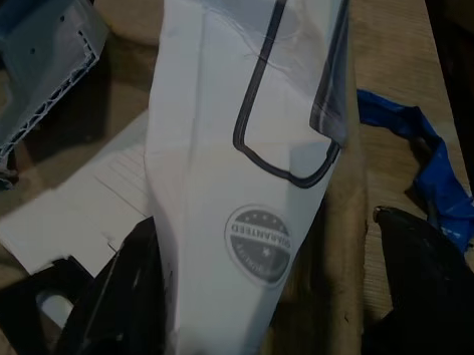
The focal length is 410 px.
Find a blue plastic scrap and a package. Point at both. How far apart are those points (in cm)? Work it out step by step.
Blue plastic scrap: pixel (452, 211), depth ≈ 15.2 cm
Package: pixel (247, 116), depth ≈ 9.2 cm
Offset in the image plane ≈ 8.3 cm
Depth offset = 15.2 - 9.2 = 6.0 cm
Total distance = √(offset in the image plane² + depth offset²) = √(8.3² + 6.0²) = 10.2 cm
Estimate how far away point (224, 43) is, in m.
0.101
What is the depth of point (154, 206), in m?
0.081
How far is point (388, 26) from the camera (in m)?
0.235
